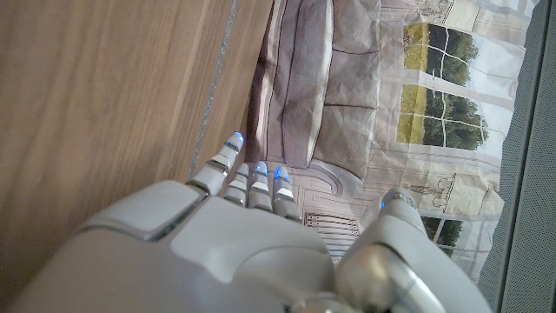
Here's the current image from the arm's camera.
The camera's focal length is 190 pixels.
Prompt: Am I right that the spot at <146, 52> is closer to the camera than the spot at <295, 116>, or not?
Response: yes

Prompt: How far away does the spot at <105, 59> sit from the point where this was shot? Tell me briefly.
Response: Maybe 117 millimeters.

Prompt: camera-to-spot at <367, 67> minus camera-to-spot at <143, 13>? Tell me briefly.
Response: The spot at <367, 67> sits 438 millimeters further back.

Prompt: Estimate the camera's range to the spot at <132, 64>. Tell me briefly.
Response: The depth is 137 millimeters.

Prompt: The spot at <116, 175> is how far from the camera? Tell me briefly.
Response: Roughly 148 millimeters from the viewpoint.

